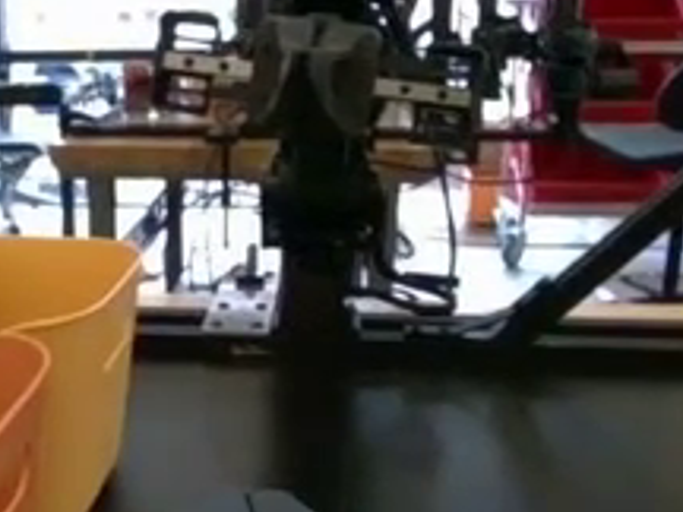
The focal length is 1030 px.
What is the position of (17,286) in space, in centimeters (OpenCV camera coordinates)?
(-19.0, 1.7, 58.2)

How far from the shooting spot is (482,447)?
574 mm

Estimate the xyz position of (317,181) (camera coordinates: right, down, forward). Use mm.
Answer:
(-19, -49, 711)

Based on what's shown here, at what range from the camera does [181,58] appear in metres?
0.585

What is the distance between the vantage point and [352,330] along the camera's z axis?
2.441 feet

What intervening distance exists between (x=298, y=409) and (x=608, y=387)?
0.194m

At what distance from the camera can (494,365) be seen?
2.298 ft

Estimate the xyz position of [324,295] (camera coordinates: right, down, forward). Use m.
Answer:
(-0.015, 0.029, 0.750)

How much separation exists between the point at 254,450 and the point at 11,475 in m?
0.229

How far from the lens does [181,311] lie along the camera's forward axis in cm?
77.4

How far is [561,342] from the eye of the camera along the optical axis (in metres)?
0.747

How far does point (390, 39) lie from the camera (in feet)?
1.979

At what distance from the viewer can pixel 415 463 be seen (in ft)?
1.816

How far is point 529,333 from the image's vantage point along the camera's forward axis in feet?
2.425
